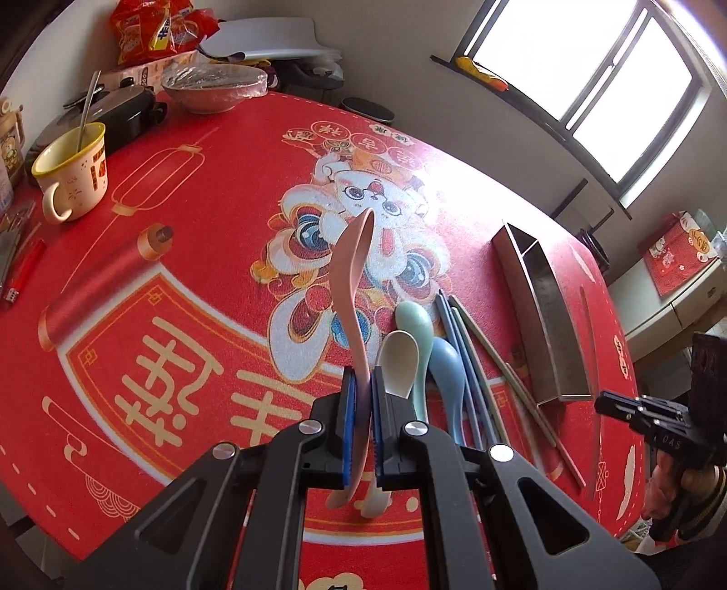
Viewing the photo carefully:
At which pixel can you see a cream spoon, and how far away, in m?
(398, 364), 0.217 m

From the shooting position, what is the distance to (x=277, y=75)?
2.262 feet

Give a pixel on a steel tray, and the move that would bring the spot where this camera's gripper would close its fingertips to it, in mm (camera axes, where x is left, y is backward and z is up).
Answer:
[540,317], offset (-212, -151, 16)

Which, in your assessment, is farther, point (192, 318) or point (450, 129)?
point (450, 129)

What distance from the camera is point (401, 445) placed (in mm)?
71

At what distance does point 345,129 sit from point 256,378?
467 millimetres

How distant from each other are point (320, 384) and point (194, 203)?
0.752ft

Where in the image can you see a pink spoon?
(352, 282)

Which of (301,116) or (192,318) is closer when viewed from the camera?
(192,318)

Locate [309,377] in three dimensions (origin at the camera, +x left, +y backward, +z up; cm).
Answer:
(3.9, -20.2, -5.7)

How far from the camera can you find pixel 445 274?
0.320m

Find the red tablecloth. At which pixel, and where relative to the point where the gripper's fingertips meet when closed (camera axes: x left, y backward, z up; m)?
[182, 253], offset (0.163, -0.085, 0.079)

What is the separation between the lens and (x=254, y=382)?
0.185 metres

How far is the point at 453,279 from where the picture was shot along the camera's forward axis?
12.57 inches

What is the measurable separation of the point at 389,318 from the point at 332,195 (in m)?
0.173

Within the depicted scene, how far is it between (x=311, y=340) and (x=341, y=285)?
106 millimetres

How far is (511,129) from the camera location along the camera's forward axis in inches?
39.33

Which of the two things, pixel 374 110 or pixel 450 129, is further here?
pixel 450 129

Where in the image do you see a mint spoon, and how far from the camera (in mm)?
(416, 326), 240 mm

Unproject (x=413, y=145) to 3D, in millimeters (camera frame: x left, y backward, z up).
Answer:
(-108, -512, 326)

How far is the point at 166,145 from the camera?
0.284 m

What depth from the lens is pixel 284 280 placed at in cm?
23.9

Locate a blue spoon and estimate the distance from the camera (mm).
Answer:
(447, 364), 230 mm
